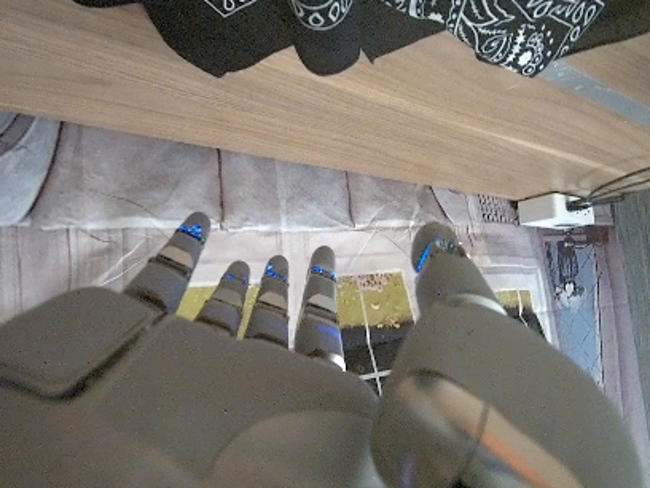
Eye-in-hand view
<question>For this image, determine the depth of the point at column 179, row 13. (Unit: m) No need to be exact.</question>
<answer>0.23 meters</answer>
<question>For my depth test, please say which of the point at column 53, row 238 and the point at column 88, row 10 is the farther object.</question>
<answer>the point at column 53, row 238</answer>
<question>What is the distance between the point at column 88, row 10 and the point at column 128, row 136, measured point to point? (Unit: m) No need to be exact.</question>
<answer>0.19 meters</answer>
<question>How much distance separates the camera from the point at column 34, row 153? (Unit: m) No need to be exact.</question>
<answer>0.35 meters</answer>
